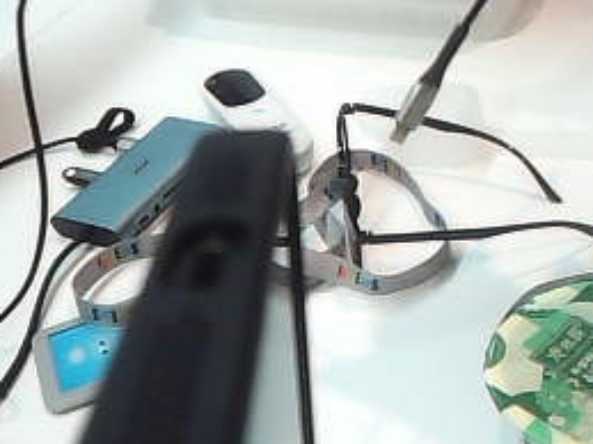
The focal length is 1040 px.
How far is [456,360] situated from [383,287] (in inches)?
2.57

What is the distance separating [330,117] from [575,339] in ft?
1.204

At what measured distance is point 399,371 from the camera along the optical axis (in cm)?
51.4

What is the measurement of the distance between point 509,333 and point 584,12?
0.461 meters

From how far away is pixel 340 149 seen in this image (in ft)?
2.085

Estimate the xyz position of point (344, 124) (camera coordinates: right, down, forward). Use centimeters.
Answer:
(3.0, -6.0, 64.1)

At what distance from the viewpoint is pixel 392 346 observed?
528 mm

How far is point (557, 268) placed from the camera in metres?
0.554

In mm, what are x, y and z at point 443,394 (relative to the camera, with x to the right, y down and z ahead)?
(71, 84, 496)

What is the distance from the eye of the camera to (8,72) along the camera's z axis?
854 millimetres

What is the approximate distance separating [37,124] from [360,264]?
1.032ft

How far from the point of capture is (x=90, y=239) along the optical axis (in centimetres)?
63.7

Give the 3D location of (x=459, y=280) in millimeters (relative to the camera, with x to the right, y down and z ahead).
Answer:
(89, 32, 561)

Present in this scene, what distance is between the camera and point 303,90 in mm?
755

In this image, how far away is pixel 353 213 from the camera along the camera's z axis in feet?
1.922

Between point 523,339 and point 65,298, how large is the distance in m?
0.308

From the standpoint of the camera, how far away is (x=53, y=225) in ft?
2.135
